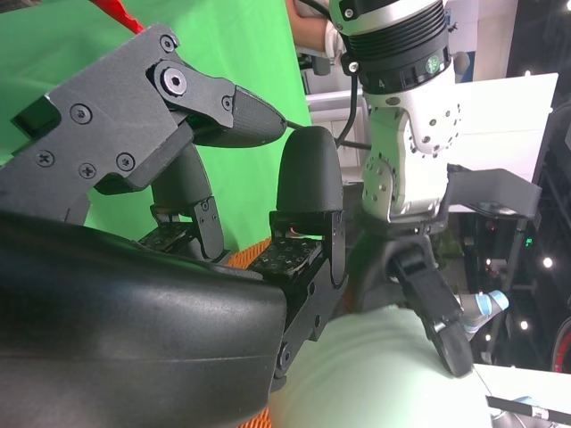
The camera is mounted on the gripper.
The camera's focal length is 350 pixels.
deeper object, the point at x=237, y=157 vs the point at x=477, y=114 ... The point at x=477, y=114.
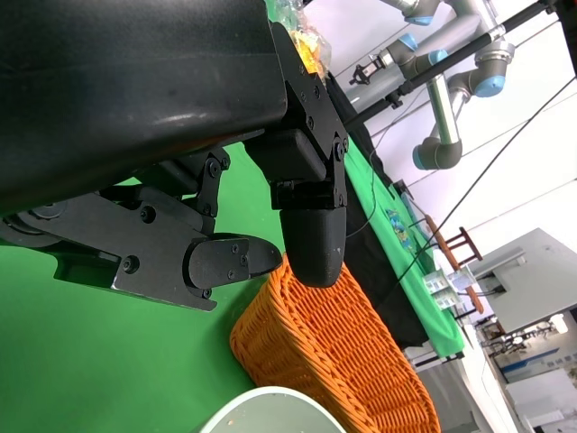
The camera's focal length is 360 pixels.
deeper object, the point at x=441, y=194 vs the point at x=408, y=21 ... The point at x=441, y=194.
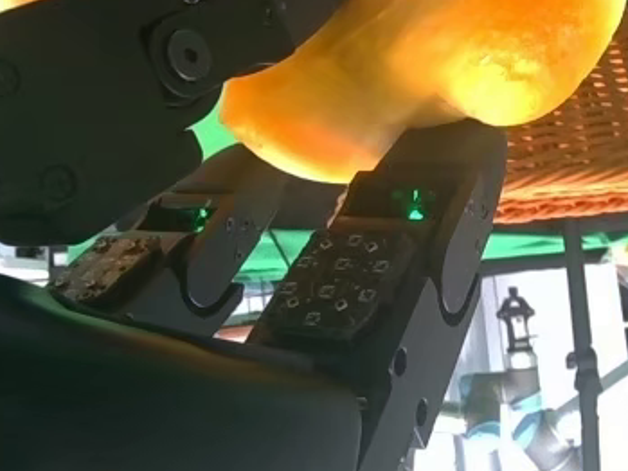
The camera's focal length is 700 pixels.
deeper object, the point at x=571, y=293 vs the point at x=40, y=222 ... The point at x=571, y=293.
